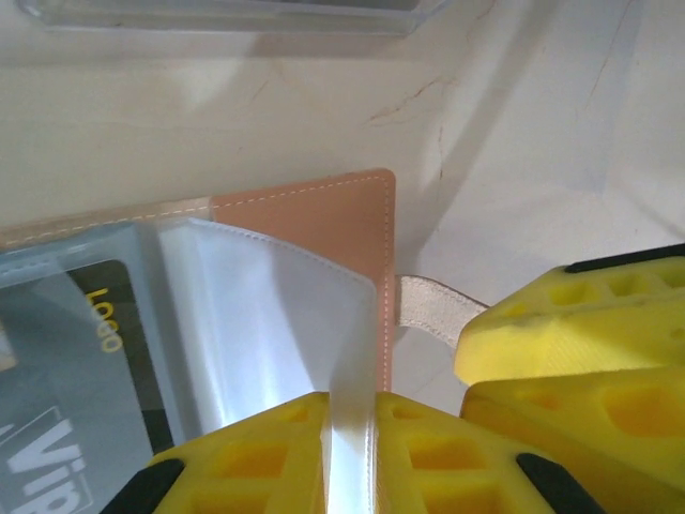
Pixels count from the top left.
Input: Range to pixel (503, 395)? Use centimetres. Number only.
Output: 7.6
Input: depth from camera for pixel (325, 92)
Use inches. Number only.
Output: 4.8
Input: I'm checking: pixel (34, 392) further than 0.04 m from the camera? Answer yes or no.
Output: yes
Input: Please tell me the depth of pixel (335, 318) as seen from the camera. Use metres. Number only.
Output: 0.122
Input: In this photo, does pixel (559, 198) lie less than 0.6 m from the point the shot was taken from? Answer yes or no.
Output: yes
